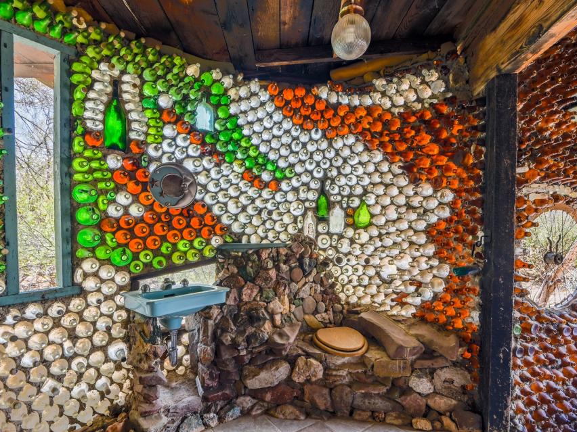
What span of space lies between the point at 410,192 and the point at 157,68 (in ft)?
7.71

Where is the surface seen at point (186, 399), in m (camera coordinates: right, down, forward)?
(-0.76, 1.37, 2.11)

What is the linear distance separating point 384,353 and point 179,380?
1.62 metres

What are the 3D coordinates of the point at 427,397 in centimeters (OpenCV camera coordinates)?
(113, 148, 226)

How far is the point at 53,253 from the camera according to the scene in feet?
6.85

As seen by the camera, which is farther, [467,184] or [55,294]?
[467,184]

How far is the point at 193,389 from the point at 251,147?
203 centimetres

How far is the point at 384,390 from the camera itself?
225 cm

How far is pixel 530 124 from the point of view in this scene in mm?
2358

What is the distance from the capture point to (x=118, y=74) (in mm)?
2100

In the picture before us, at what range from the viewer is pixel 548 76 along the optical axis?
7.02 ft

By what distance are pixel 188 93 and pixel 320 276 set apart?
6.54 ft

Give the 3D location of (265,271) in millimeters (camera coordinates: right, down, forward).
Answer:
(-196, 484, 2458)

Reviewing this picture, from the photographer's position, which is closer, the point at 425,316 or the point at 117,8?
the point at 117,8

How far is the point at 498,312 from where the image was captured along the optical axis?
2.06 m

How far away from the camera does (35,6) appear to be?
1742 mm

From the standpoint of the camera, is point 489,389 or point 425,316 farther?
point 425,316

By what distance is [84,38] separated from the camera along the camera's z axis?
76.9 inches

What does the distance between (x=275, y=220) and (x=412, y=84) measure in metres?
1.75

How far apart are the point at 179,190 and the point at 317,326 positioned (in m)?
1.72

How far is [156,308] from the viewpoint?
169 centimetres
